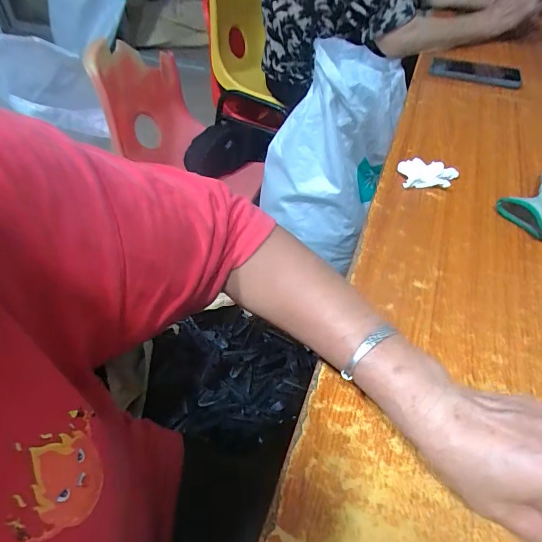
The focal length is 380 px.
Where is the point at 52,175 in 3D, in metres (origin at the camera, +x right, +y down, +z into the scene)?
(-0.110, -0.048, 0.193)

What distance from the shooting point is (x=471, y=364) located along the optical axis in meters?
0.34

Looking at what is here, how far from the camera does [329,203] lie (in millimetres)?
787

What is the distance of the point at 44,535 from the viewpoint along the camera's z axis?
19.8 cm

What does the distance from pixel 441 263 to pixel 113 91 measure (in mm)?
887

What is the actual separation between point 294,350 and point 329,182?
0.34m

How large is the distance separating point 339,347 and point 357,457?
3.26 inches

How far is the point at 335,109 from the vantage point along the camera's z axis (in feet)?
2.28

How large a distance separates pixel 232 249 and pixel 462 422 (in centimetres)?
20.0

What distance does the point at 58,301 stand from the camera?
0.21 m

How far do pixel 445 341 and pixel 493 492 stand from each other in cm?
14.3

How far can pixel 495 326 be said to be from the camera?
0.37m

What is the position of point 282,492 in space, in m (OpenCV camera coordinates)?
(0.008, 0.155, 0.270)

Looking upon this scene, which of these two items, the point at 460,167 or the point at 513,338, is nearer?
the point at 513,338

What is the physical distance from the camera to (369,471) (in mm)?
281

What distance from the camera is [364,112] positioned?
2.118 ft

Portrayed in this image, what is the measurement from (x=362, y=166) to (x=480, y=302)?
45.1 cm

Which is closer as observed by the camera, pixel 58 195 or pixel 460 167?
pixel 58 195

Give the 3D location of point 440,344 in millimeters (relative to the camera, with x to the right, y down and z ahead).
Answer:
(156, 68, 353)

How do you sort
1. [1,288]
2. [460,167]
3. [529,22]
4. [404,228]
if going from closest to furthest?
[1,288], [404,228], [460,167], [529,22]

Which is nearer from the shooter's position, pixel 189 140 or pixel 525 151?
pixel 525 151

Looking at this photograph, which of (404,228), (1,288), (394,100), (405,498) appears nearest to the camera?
(1,288)

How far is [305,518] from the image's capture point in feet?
0.86
